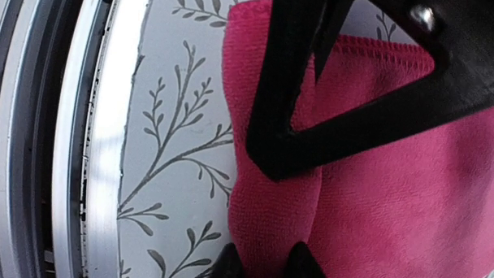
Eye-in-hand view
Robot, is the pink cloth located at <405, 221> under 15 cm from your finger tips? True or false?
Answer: True.
